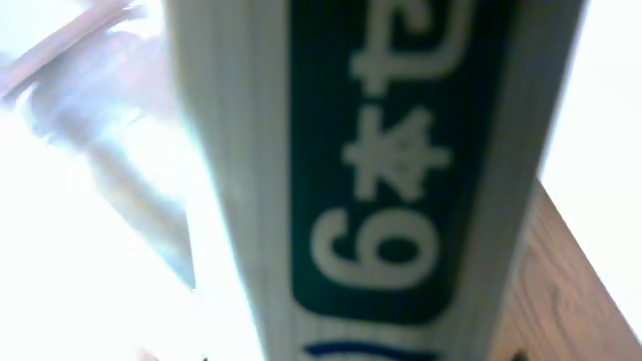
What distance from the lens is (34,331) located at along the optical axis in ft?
0.99

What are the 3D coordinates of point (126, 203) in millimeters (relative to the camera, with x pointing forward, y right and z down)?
(320, -189, 24)

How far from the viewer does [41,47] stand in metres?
0.31

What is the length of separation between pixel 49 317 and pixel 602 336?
0.66 metres

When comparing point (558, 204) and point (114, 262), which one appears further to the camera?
point (558, 204)

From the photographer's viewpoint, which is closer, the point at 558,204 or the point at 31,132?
the point at 31,132

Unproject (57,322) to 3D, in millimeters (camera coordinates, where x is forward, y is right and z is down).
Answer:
(305, -246, 136)

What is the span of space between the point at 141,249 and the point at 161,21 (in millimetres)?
232

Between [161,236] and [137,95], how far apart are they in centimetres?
14.3

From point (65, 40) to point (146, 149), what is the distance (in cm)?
12.9

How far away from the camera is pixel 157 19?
33.1 centimetres

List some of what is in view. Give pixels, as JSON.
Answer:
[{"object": "box", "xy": [381, 171]}]

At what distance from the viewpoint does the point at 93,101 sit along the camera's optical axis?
12.46 inches

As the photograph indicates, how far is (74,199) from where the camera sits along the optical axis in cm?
31.1

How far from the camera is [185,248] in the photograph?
33.1cm

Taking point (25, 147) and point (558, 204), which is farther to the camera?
point (558, 204)

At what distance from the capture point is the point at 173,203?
330 mm

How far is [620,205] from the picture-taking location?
0.36 metres
